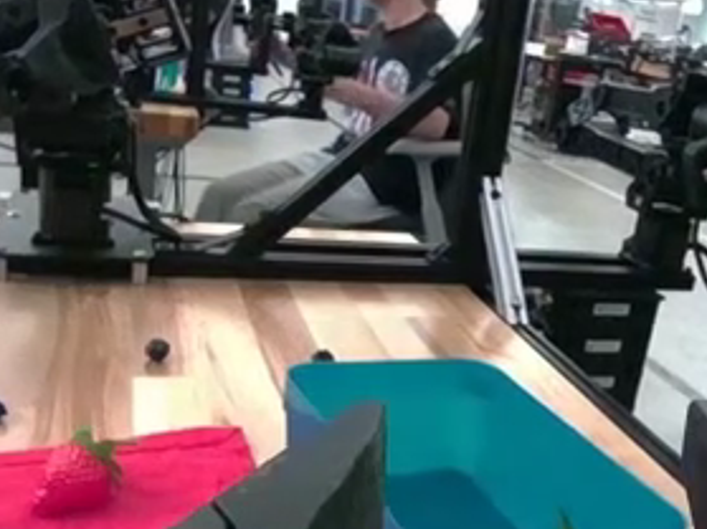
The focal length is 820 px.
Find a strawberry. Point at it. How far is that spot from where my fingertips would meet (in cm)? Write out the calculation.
Where the fingertips would meet: pixel (552, 444), depth: about 11.0 cm
Strawberry: pixel (79, 469), depth: about 39.3 cm
Forward = object depth - fingertip depth = 39.3 - 11.0 = 28.3 cm
Right of the fingertips: about -20.1 cm
Down from the fingertips: about 6.2 cm
Total distance = sqrt(forward^2 + right^2 + down^2) = sqrt(28.3^2 + (-20.1)^2 + 6.2^2) = 35.3 cm
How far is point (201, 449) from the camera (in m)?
0.465
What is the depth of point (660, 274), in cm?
94.2
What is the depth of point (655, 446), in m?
0.563
